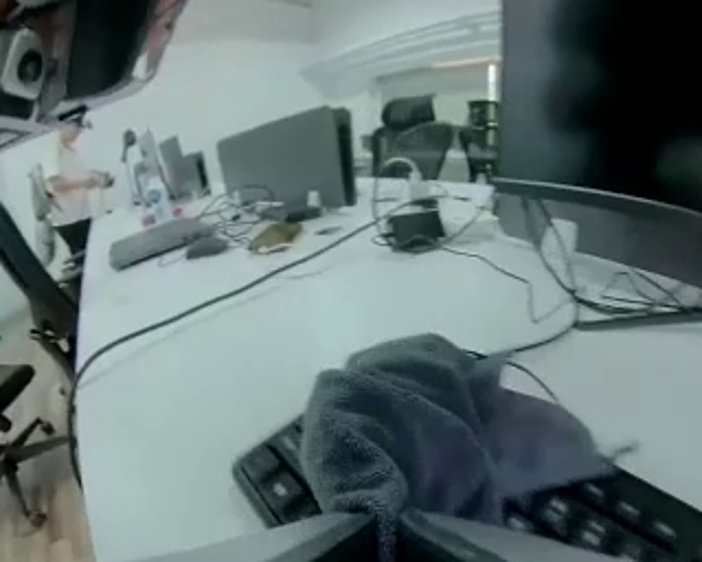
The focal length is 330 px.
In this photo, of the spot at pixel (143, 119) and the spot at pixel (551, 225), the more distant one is the spot at pixel (143, 119).
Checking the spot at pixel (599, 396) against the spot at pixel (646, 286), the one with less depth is the spot at pixel (599, 396).
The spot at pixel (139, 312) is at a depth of 17.5 inches.
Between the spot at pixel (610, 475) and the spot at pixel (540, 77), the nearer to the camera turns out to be the spot at pixel (610, 475).
